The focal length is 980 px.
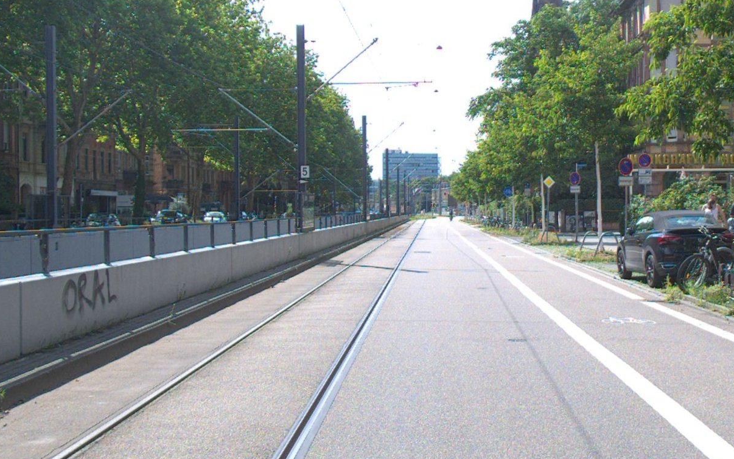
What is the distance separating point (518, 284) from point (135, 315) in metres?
10.1

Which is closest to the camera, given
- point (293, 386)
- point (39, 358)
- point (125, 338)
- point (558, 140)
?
point (293, 386)

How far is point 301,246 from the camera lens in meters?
29.9

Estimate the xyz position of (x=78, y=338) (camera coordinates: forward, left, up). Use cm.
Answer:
(1114, 316, -114)

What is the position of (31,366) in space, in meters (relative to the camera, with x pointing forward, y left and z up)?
(9.29, 3.04, -1.19)

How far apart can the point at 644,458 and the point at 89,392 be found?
4.93m

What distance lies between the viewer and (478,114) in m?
76.4

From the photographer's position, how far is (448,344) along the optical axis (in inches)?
458

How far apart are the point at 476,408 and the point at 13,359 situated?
448cm

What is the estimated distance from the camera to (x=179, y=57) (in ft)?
180

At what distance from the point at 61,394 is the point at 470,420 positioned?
3.71 meters

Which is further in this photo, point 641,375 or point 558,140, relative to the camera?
point 558,140

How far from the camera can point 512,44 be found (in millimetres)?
74172

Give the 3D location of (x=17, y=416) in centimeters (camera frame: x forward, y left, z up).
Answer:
(794, 271, -139)

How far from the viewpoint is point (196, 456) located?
641cm

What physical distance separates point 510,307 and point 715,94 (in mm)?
4720

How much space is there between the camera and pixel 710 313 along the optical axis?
1516 cm

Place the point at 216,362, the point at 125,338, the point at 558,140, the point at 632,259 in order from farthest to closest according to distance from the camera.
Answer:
the point at 558,140, the point at 632,259, the point at 125,338, the point at 216,362

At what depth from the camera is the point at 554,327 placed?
13.2 m

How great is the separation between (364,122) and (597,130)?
31.3 meters

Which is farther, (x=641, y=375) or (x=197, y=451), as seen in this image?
(x=641, y=375)

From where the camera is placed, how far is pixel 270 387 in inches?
347

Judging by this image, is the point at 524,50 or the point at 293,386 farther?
the point at 524,50
